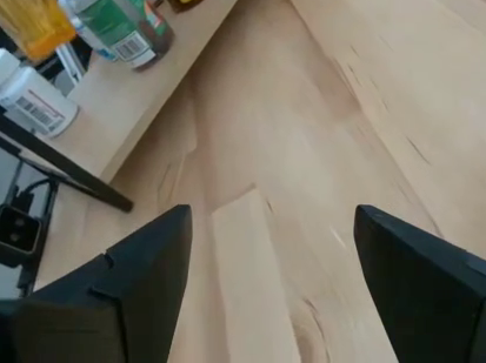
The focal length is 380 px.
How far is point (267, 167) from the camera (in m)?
0.289
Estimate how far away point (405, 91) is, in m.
0.262
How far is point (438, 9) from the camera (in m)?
0.291
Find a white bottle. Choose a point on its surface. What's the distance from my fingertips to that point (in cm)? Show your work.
Where the fingertips would meet: at (279, 218), depth ~ 10.9 cm
White bottle: at (24, 91), depth ~ 38.2 cm
Ahead = object depth - fingertip depth = 38.2 - 10.9 = 27.3 cm
Right of the fingertips ~ -23.0 cm
Down from the fingertips ~ -8.2 cm
Straight-line distance = sqrt(ahead**2 + right**2 + down**2) = sqrt(27.3**2 + (-23.0)**2 + (-8.2)**2) = 36.6 cm
